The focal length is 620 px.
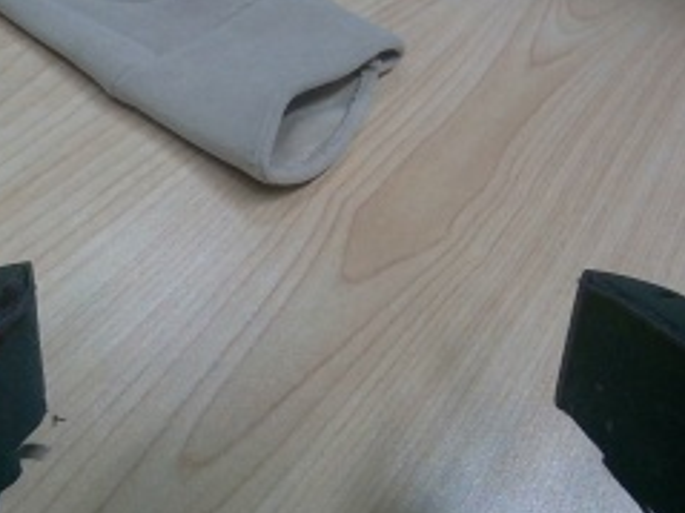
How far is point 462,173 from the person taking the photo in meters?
0.188

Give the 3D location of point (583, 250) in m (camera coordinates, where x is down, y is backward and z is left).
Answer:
(-0.001, -0.177, -0.062)

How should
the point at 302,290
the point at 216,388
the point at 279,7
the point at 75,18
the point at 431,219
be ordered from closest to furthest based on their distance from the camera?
the point at 216,388
the point at 302,290
the point at 431,219
the point at 75,18
the point at 279,7

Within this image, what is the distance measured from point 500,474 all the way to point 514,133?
0.377ft

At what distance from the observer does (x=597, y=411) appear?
9.3cm

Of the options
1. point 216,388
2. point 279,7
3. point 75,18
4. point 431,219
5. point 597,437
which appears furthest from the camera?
point 279,7

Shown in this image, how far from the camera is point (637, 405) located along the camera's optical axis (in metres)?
0.085

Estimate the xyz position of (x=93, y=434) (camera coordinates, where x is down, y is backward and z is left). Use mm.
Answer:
(34, -112, 48)

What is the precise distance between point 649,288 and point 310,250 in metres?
0.081

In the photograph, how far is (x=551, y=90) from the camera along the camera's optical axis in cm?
22.7

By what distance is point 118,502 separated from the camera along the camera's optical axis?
10.6 cm

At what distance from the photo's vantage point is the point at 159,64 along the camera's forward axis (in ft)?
0.611

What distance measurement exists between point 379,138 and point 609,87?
9.5cm

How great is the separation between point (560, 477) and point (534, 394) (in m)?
0.018

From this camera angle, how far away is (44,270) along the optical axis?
13.4 cm

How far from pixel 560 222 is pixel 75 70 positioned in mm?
149

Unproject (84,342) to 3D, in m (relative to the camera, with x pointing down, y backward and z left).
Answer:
(0.018, -0.124, 0.055)

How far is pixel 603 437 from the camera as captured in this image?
92mm

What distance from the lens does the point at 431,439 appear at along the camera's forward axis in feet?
0.424

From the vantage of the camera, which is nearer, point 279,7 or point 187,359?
point 187,359

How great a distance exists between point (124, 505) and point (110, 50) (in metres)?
0.140

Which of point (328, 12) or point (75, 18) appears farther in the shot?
point (328, 12)

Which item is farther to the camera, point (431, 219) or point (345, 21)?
point (345, 21)
